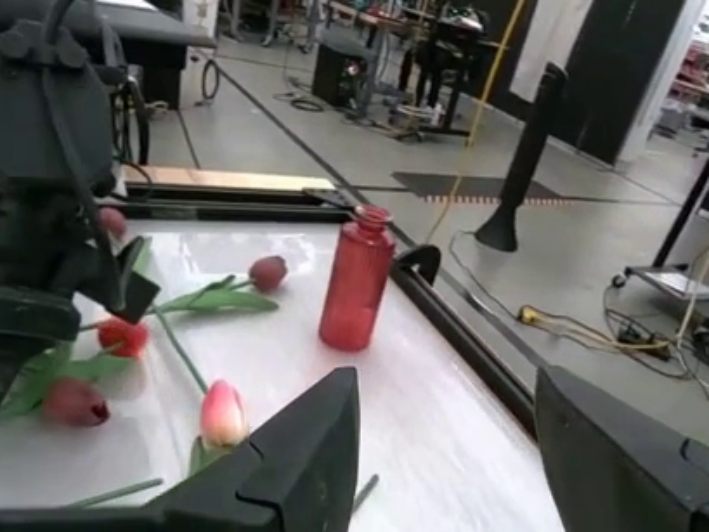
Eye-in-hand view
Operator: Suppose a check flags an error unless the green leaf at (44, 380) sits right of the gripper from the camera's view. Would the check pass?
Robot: No
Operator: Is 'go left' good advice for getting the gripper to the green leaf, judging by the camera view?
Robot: Yes
